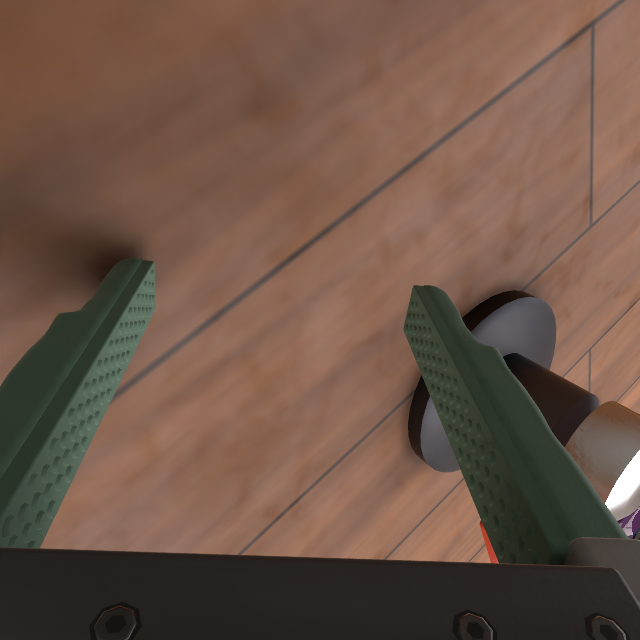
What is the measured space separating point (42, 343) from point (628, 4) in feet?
0.970

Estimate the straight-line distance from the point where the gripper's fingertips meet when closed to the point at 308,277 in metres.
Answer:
0.040

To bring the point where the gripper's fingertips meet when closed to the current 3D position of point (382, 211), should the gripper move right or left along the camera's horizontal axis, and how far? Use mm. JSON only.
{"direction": "right", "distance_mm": 37}

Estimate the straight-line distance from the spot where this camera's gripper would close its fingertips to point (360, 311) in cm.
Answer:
7.1

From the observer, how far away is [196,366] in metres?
0.193

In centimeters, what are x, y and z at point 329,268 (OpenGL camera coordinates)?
(0.4, 2.1, -21.1)

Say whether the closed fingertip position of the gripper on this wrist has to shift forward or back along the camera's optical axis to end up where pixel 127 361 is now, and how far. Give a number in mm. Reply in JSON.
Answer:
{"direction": "back", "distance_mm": 32}

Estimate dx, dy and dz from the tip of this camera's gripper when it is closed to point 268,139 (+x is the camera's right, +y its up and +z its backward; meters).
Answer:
(-0.006, 0.052, -0.004)

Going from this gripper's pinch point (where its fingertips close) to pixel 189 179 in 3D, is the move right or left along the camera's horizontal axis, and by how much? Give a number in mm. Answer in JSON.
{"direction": "left", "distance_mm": 29}

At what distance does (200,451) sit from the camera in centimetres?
21.2

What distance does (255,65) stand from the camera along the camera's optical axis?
0.159 m

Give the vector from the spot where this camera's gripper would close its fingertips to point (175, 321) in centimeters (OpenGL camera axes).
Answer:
(-3.8, -0.8, -1.2)

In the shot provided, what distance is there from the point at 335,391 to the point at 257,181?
11.0cm

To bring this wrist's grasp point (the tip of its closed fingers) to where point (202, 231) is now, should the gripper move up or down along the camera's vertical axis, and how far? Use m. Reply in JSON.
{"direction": "up", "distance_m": 0.022}

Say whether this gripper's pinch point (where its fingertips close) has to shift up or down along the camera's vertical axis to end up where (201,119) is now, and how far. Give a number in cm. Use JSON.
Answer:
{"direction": "up", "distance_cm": 5.2}

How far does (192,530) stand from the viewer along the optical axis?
8.98 inches

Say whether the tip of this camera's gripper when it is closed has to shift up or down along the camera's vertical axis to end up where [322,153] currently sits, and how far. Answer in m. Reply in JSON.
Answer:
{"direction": "up", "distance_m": 0.052}

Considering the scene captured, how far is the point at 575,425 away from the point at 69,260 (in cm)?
25.5

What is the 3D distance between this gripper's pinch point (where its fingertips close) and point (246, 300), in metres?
0.030

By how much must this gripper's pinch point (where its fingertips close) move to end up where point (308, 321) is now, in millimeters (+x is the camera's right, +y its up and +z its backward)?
(7, -8, -49)
